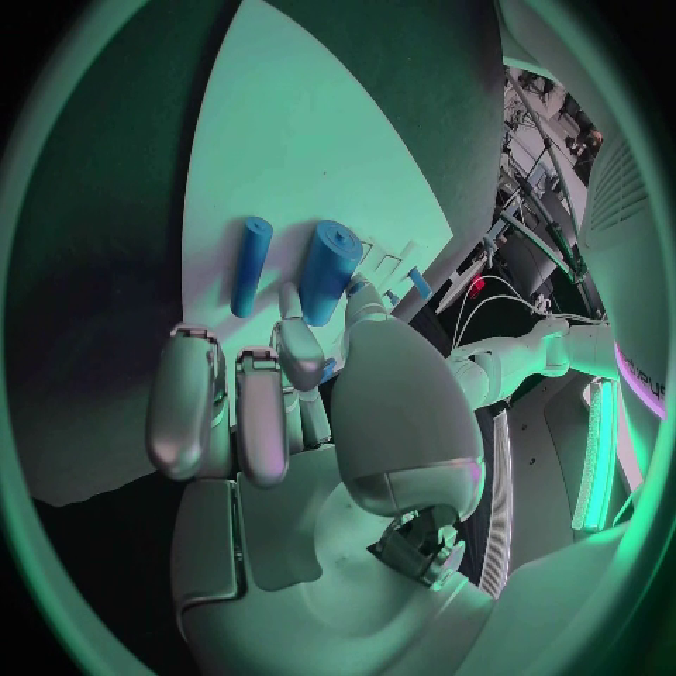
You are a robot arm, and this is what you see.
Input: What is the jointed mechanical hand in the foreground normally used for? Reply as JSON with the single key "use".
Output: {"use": "grasping and manipulating objects"}
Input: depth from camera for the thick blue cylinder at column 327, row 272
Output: approx. 112 mm
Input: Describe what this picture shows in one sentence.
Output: A wrist camera view shows a grey robotic hand reaching towards blue cylindrical objects on a pale tabletop, with a second robot arm and cluttered equipment in the background.
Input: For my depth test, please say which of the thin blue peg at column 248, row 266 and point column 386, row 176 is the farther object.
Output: point column 386, row 176
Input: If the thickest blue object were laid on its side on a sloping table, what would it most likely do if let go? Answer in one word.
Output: Roll
